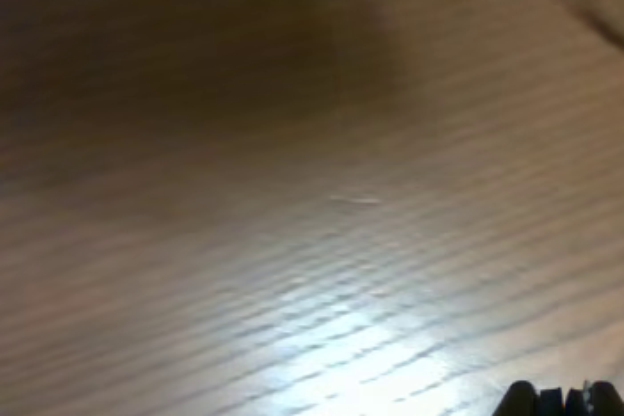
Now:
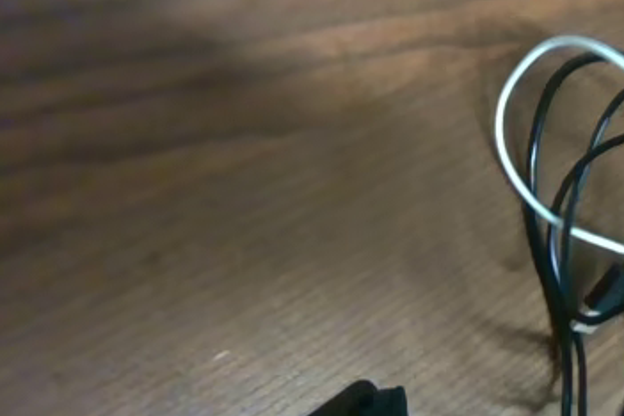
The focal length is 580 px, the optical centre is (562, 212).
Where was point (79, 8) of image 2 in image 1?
out of view
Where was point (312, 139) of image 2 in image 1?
out of view
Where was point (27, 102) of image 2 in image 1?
out of view
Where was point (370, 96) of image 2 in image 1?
out of view
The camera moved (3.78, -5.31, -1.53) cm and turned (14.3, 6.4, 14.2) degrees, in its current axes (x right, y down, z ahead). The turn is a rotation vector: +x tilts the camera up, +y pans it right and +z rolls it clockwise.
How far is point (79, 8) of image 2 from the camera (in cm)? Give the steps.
Match in image 1: out of view, so can't triangulate
Depth by eye ≈ 17.5 cm
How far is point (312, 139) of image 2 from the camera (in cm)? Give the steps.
Match in image 1: out of view, so can't triangulate
Depth by eye ≈ 20.3 cm
